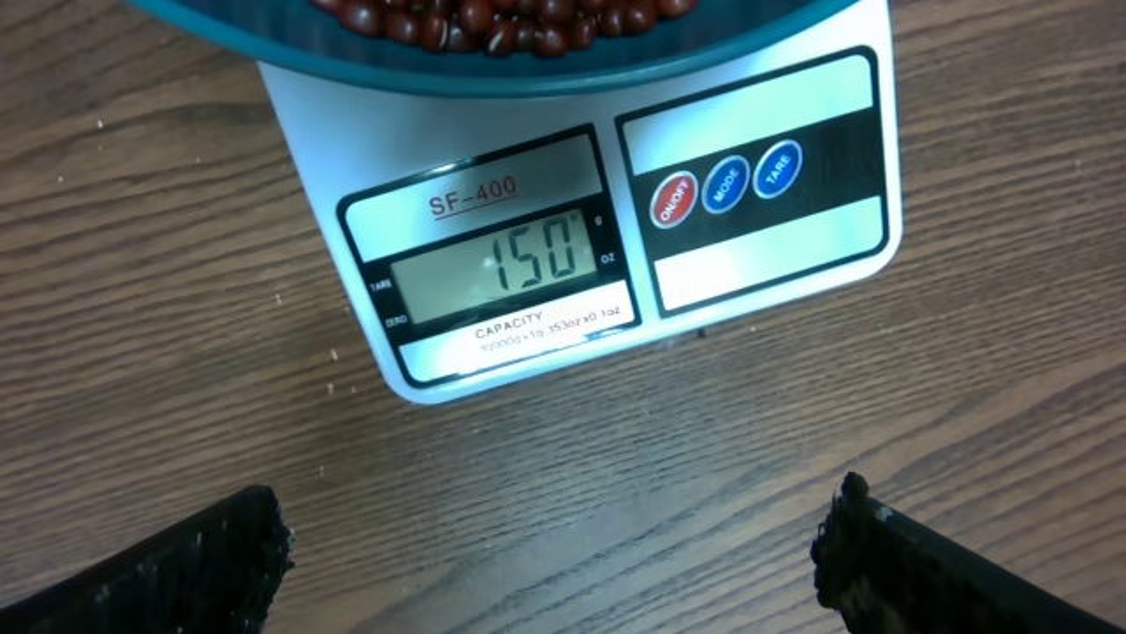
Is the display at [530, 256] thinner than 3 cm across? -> Yep.
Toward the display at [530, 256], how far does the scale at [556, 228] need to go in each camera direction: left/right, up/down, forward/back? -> Left 0.7 cm, down 0.7 cm and forward 0.2 cm.
